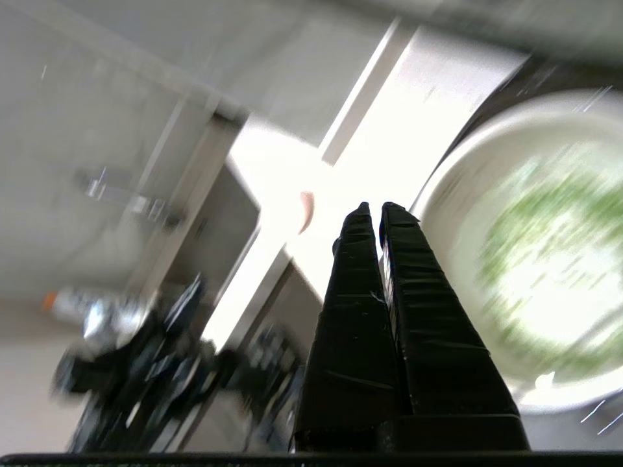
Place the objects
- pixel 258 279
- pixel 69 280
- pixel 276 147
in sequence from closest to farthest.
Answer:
pixel 258 279
pixel 276 147
pixel 69 280

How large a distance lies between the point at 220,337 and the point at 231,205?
48.0 cm

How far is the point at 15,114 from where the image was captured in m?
1.136

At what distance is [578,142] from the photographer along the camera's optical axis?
0.312 meters

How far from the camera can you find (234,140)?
127.4cm

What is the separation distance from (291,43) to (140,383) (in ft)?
1.920

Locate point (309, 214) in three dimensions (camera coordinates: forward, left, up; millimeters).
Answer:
(862, -1, 39)

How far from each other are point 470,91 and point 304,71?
28.3 cm

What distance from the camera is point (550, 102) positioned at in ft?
1.074

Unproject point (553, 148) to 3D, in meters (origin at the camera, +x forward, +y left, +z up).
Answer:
(0.353, -0.216, 0.076)

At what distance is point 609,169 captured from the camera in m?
0.338

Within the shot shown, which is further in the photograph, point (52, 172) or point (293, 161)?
point (52, 172)

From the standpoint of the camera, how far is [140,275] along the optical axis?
1.478 meters

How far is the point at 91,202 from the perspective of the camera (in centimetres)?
130.8

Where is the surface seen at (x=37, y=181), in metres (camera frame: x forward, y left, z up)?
(1.229, 0.745, 0.143)

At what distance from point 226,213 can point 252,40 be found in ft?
2.364

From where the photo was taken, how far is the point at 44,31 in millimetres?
1065

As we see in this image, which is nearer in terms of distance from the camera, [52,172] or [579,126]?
[579,126]

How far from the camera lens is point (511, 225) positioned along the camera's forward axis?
1.367 ft

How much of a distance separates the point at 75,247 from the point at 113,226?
4.90 inches

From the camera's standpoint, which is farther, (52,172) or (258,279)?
(52,172)

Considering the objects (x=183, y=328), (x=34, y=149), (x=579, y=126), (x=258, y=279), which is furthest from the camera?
(x=34, y=149)

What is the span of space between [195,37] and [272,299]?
54.2 centimetres
